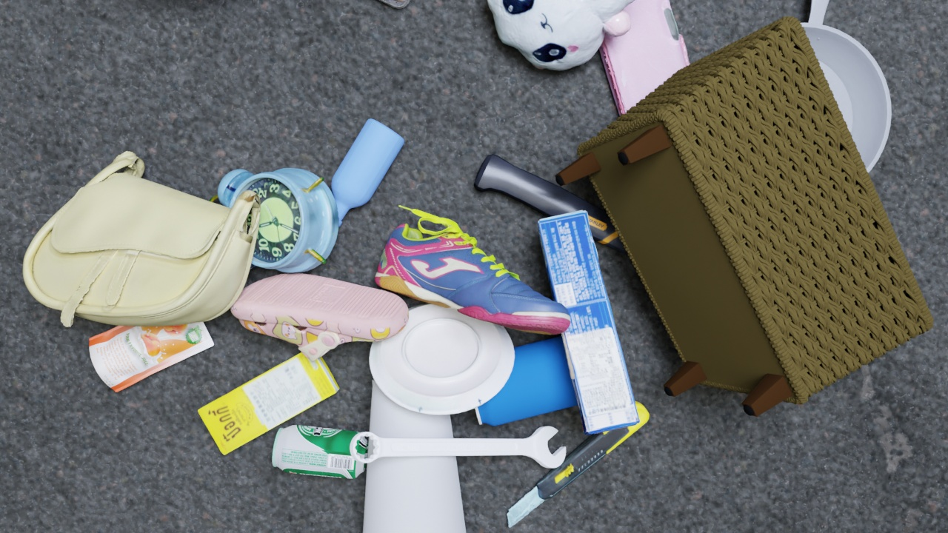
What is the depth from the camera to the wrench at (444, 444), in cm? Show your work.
Edges: (349, 447), (565, 447)
Physical span parallel to the image plane: about 23.1 cm
Apparent span = 565 - 349 = 216 px
Focal length: about 680 px
Depth = focal length * physical span / apparent span = 680 * 23.1 / 216 = 72.7 cm
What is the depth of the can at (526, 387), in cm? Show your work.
Edges: (476, 411), (573, 386)
Physical span parallel to the image plane: about 11.2 cm
Apparent span = sqrt((573 - 476)^2 + (411 - 386)^2) = 100 px
Depth = focal length * physical span / apparent span = 680 * 11.2 / 100 = 76.2 cm
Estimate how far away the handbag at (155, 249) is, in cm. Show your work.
Edges: (28, 245), (254, 245)
Physical span parallel to the image plane: about 23.7 cm
Apparent span = 254 - 28 = 226 px
Depth = focal length * physical span / apparent span = 680 * 23.7 / 226 = 71.3 cm
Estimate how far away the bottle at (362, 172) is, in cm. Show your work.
Edges: (395, 131), (338, 224)
Physical span parallel to the image plane: about 12.3 cm
Apparent span = sqrt((395 - 338)^2 + (224 - 131)^2) = 109 px
Depth = focal length * physical span / apparent span = 680 * 12.3 / 109 = 76.7 cm
